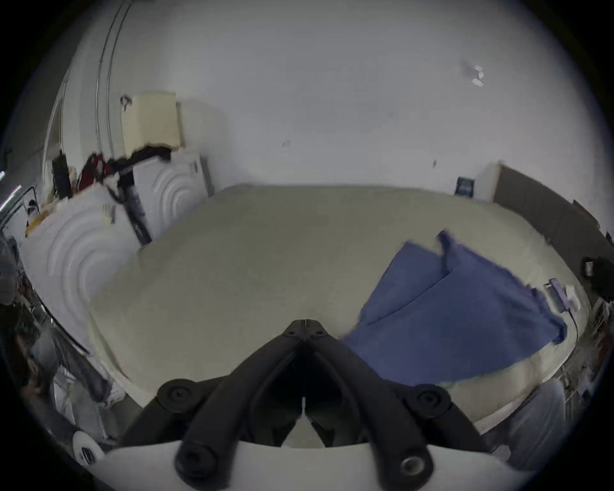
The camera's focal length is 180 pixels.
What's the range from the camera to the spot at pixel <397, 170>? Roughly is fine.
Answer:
Roughly 100 centimeters
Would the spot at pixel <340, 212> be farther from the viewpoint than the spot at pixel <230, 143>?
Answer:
No
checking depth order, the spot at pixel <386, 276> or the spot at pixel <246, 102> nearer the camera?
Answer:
The spot at pixel <386, 276>
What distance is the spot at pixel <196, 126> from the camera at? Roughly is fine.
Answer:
Roughly 98 centimeters
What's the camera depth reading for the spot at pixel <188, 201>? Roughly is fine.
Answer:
Roughly 91 centimeters
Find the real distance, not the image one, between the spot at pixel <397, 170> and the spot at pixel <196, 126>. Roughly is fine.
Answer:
Roughly 145 centimeters
